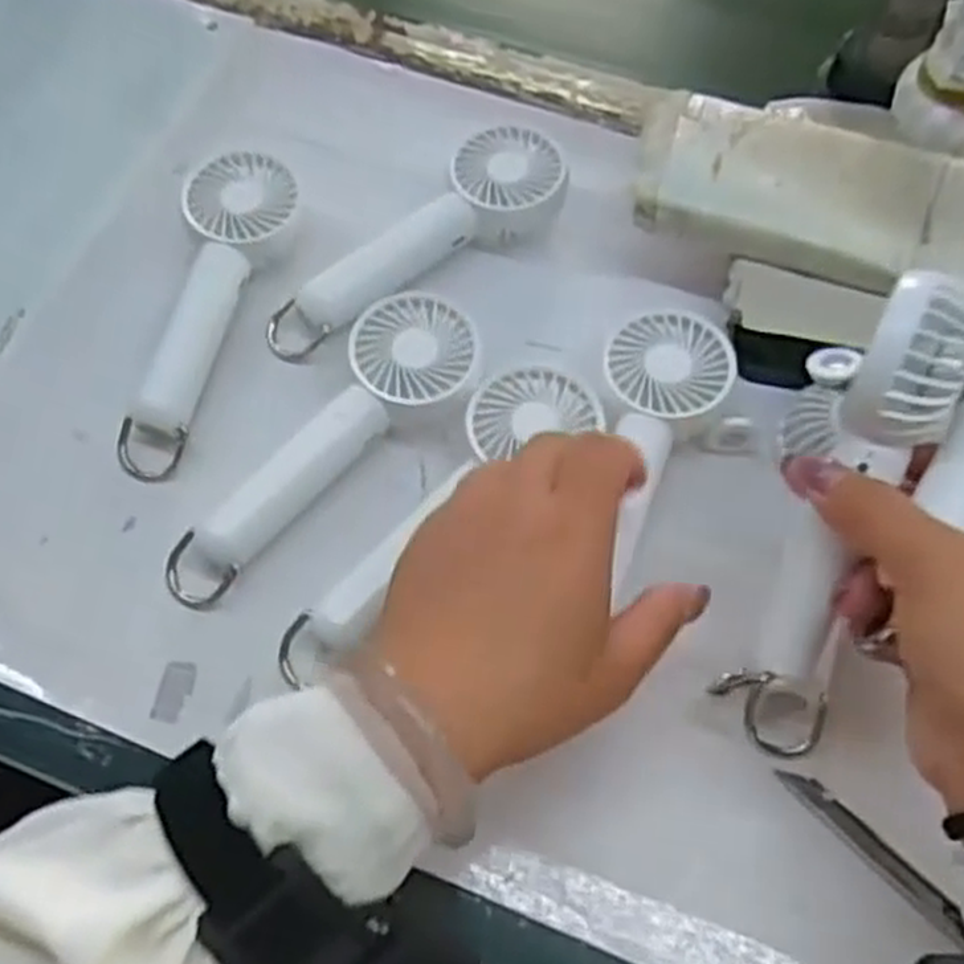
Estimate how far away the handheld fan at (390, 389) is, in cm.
43.8
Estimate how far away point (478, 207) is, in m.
0.478
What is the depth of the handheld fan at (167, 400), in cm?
47.1
